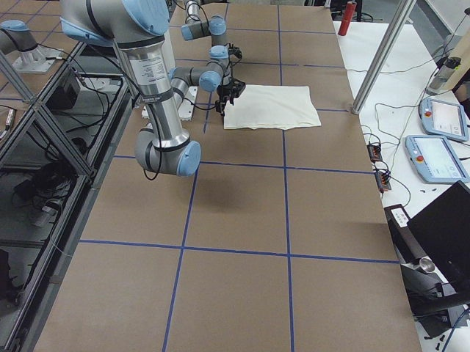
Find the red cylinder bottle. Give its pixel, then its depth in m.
(349, 11), 1.945 m
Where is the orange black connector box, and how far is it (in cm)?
(374, 150), 138.1 cm
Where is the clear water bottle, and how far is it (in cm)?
(441, 75), 162.2 cm
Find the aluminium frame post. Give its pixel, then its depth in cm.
(404, 11), 101.8 cm
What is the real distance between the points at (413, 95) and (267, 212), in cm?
130.5
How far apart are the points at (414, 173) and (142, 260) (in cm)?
131.7
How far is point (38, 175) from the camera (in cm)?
202.6
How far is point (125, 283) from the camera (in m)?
0.95
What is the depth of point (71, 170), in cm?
204.1
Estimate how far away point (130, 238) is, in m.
1.04
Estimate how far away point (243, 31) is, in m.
1.92
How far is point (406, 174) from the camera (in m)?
1.34
